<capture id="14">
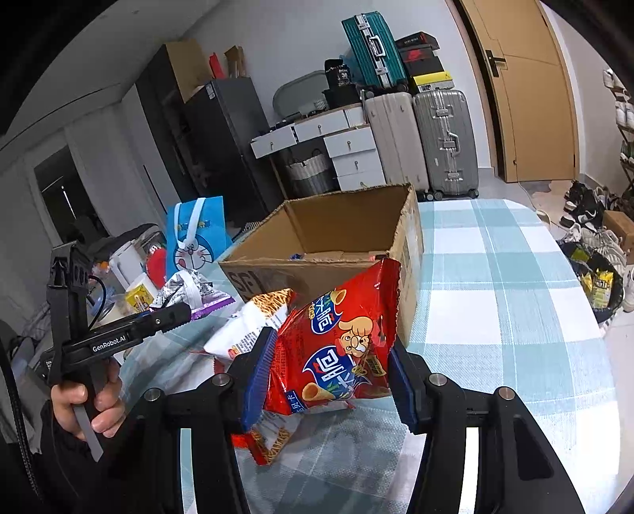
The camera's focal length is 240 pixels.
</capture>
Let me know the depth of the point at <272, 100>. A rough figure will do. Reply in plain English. 183 cm or so.
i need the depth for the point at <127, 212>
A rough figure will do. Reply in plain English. It's about 229 cm away.
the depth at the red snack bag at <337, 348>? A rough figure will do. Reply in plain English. Maybe 10 cm.
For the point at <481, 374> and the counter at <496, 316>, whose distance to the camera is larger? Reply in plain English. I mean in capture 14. The counter at <496, 316> is deeper.
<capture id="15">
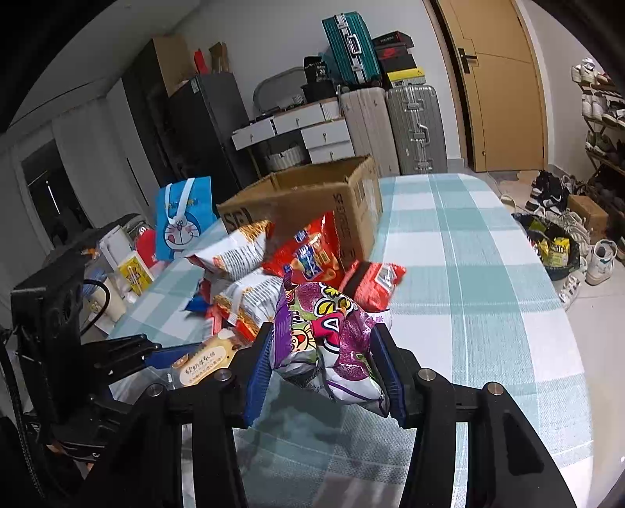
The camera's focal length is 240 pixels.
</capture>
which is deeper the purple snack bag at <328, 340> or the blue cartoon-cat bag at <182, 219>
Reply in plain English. My answer is the blue cartoon-cat bag.
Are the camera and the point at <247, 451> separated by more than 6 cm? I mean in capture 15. yes
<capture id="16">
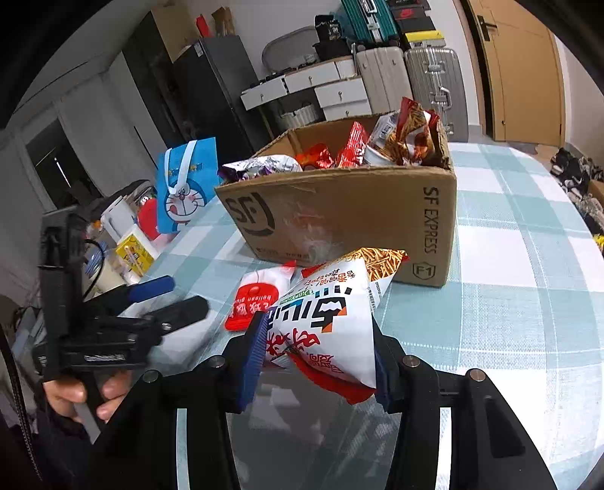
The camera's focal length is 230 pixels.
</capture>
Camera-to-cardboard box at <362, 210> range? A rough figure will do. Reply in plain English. 15 cm, roughly.
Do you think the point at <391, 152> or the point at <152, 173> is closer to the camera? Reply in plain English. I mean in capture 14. Closer: the point at <391, 152>
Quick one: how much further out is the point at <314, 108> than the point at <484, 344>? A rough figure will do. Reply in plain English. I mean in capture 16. Looks like 140 cm.
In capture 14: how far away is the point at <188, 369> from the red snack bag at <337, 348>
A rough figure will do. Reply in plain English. Somewhere around 28 cm.
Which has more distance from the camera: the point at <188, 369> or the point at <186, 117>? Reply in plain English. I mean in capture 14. The point at <186, 117>.
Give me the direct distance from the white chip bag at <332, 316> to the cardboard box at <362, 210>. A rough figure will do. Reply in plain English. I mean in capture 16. Roughly 8 cm.
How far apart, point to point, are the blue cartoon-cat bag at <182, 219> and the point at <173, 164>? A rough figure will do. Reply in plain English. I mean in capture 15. It comes to 218 cm.
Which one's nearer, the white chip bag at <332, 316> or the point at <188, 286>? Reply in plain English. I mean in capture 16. The white chip bag at <332, 316> is nearer.
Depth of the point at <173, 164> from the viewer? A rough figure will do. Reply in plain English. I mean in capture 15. The camera is 209 cm from the point at <173, 164>.
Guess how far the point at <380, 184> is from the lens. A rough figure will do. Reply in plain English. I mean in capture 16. That's 13 cm.
